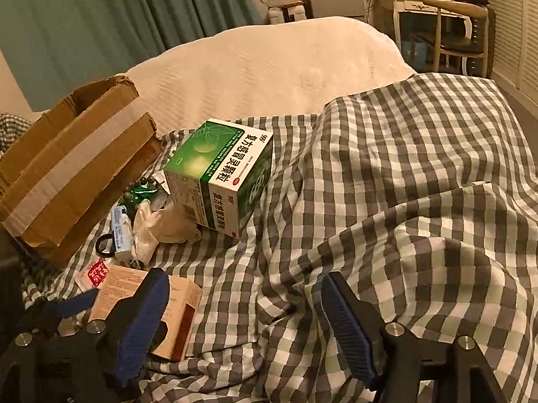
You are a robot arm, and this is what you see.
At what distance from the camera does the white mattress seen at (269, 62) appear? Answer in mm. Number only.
507
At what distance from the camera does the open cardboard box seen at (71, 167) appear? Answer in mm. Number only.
297
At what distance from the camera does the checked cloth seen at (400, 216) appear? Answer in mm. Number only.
182
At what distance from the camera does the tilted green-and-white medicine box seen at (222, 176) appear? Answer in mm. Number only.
232
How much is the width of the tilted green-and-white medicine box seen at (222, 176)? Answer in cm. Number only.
9.5
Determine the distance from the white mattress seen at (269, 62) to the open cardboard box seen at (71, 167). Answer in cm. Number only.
42.3
